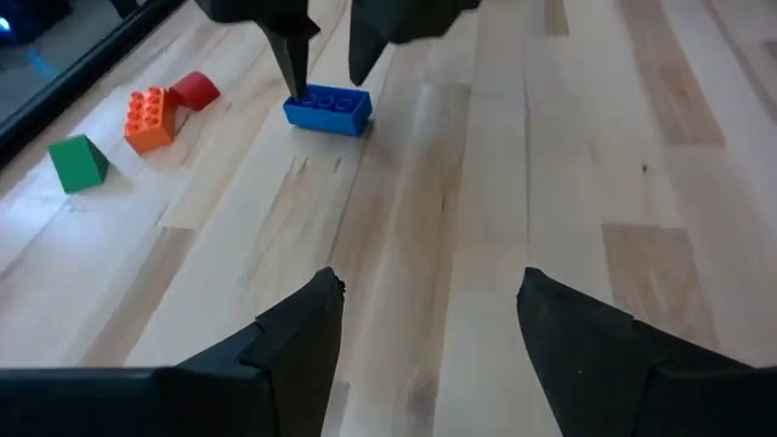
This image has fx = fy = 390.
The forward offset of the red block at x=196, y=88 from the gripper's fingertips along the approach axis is 11 in.
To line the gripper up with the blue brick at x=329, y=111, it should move 2 in to the left and 1 in up.
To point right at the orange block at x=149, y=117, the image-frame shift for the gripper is up.
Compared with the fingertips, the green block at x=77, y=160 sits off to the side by 10 in to the left.
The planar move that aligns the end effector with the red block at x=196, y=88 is 8 in to the left and 2 in up.
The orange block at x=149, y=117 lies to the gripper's left.
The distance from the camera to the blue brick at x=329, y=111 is 12 in.
